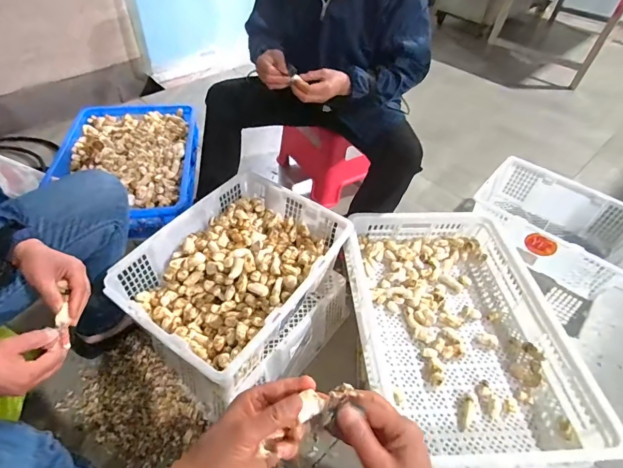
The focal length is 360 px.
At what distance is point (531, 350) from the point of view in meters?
0.871

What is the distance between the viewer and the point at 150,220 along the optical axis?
999 millimetres

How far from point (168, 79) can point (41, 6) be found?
714 mm

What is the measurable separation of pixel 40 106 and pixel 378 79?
1907mm

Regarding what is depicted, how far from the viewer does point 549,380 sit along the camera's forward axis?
0.827 meters

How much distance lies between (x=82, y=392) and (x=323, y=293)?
0.659 meters

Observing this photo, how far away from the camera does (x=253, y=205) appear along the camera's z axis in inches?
39.33

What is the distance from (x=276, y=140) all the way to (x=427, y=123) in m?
0.972

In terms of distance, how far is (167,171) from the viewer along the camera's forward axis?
1.097 meters

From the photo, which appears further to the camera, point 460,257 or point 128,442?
point 460,257

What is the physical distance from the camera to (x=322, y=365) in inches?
40.39

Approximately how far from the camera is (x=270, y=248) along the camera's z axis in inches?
35.14

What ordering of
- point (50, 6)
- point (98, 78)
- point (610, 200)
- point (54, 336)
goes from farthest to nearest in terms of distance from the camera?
point (98, 78) → point (50, 6) → point (610, 200) → point (54, 336)

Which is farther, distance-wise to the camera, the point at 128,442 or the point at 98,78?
the point at 98,78

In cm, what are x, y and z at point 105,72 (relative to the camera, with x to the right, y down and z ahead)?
(-117.7, -91.9, 200.4)

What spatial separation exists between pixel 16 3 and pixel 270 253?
1821 mm

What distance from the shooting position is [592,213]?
140.0cm

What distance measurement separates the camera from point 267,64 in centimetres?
83.2

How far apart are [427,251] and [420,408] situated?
0.433 metres

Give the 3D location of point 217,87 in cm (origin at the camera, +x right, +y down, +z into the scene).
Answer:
(-27.3, -42.2, 103.8)

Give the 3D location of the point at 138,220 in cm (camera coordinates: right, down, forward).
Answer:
(-48.1, -3.8, 98.3)

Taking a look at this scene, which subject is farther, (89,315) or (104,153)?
(104,153)

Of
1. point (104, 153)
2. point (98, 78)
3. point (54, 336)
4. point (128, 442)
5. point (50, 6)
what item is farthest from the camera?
point (98, 78)
